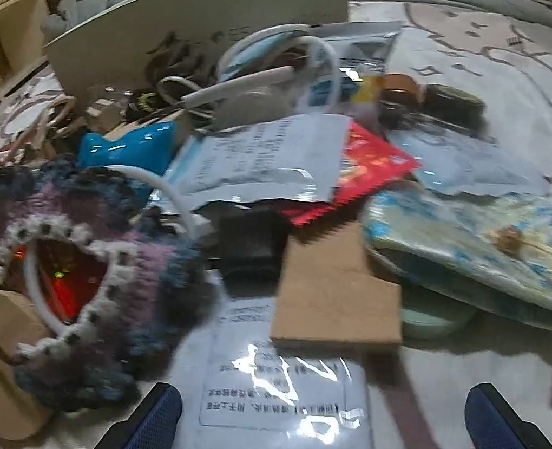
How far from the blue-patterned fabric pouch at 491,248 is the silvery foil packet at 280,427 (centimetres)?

About 10 centimetres, straight-line.

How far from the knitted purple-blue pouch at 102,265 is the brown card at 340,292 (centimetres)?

About 9 centimetres, straight-line.

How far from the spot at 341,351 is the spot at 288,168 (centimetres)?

About 8 centimetres, straight-line.

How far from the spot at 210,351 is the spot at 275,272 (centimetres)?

About 4 centimetres, straight-line.

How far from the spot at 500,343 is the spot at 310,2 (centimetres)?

About 29 centimetres, straight-line.

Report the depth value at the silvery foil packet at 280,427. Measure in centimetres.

It's 9 centimetres away.

